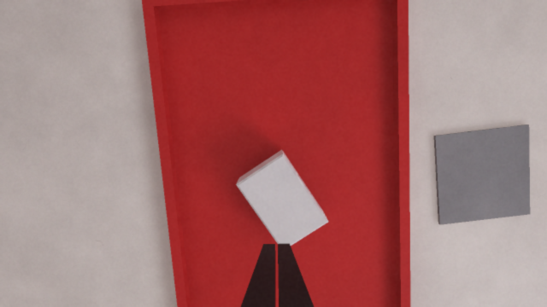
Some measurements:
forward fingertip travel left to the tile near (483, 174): 10.3 cm.
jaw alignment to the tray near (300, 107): 1.7 cm to the right; 5.6 cm up.
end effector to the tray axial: 10.3 cm.
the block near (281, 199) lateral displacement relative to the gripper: 0.4 cm to the right.
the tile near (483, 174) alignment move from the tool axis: 15.3 cm to the right; 0.7 cm up.
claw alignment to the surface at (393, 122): 8.4 cm to the right; 4.5 cm up.
